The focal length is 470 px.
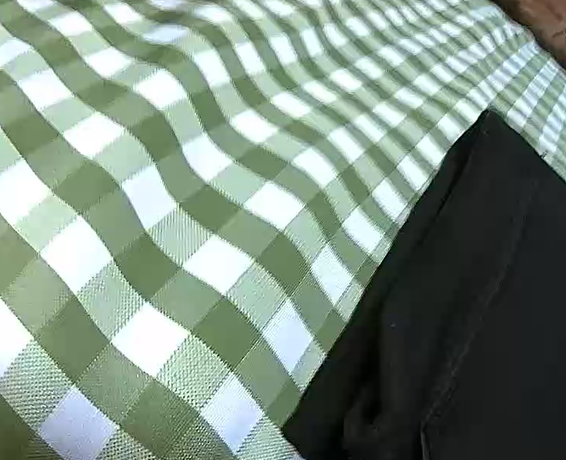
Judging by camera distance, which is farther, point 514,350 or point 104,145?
point 514,350

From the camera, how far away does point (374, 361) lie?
0.138 metres

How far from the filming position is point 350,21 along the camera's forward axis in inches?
10.98

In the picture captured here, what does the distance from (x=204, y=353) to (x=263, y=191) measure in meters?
0.059

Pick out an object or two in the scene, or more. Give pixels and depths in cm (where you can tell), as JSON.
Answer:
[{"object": "green-and-white checked bedsheet", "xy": [74, 209], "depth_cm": 12.1}, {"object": "black pants", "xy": [558, 339]}]

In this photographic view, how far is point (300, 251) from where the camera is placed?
0.146m

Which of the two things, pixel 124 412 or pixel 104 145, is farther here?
pixel 104 145

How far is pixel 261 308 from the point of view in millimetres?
129

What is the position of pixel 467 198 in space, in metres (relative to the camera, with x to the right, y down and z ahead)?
(0.084, -0.016, 0.206)

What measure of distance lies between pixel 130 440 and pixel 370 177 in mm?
136

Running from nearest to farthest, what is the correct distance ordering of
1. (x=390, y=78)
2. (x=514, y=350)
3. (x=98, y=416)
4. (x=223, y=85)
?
(x=98, y=416), (x=514, y=350), (x=223, y=85), (x=390, y=78)

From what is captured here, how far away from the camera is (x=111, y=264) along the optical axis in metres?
0.118

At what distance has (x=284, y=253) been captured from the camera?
0.469ft

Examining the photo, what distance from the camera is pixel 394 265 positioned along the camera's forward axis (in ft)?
0.551

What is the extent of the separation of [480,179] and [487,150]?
25 millimetres

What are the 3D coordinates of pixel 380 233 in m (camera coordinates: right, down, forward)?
(0.036, 0.001, 0.176)

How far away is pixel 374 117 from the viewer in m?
0.225
